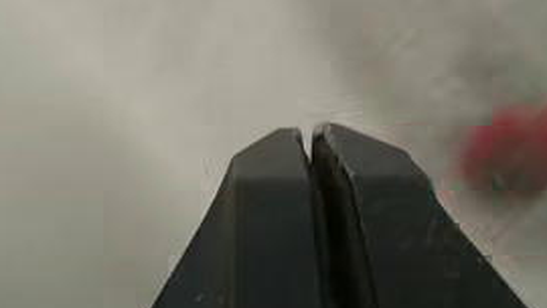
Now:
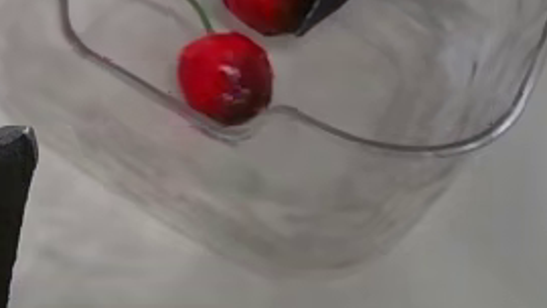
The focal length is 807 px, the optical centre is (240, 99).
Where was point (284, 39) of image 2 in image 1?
hidden
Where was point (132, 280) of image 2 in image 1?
hidden
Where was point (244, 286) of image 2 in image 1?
hidden
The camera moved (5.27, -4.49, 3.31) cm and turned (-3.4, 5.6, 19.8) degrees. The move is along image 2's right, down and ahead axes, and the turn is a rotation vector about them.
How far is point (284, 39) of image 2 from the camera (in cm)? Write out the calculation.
In image 1: hidden, so can't triangulate
Depth by eye ≈ 29.9 cm
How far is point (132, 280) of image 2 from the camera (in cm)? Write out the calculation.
In image 1: hidden, so can't triangulate
Depth by eye ≈ 22.4 cm
